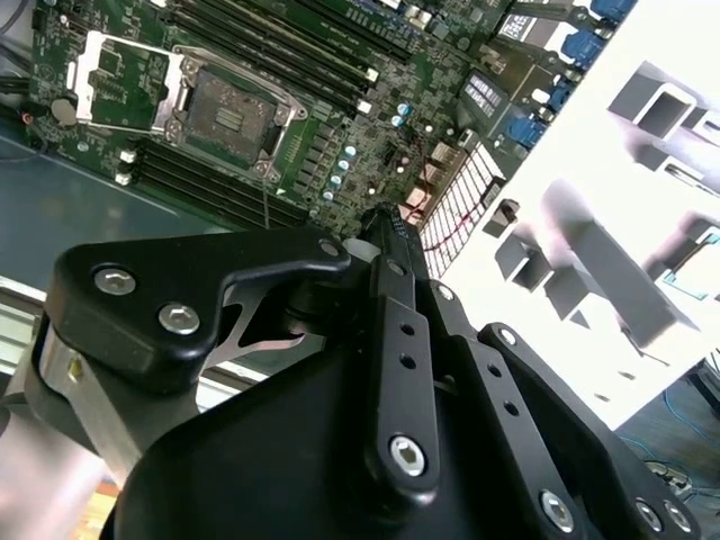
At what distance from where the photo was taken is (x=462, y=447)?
82mm

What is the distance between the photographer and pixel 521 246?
0.38 meters

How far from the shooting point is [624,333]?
0.45 meters

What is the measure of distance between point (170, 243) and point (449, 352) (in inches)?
2.62

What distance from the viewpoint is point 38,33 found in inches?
12.19

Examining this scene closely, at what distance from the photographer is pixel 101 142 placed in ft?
1.14

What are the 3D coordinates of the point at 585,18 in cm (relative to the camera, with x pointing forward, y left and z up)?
(19.8, -10.2, 11.1)

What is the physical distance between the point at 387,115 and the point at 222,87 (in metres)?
0.12

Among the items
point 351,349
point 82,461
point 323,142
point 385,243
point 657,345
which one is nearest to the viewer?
point 351,349

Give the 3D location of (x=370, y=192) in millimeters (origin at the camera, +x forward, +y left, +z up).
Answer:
(350, -9, 58)

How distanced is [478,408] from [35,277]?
26.7 centimetres

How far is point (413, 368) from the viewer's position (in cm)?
8.6

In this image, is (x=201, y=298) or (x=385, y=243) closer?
(x=201, y=298)

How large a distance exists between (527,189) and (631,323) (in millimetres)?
163

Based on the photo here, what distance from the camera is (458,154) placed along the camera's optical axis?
1.057ft

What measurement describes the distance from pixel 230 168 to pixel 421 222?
15.7 cm

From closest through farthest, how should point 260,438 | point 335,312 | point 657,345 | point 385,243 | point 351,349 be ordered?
point 260,438 < point 351,349 < point 335,312 < point 385,243 < point 657,345

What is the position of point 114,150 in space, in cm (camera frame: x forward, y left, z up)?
(35.2, 19.4, 9.3)

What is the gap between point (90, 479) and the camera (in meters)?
0.40

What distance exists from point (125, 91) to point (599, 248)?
39.0 centimetres

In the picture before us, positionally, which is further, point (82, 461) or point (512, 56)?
point (82, 461)

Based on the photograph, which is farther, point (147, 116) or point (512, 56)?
point (147, 116)

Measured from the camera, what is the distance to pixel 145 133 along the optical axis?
343 mm
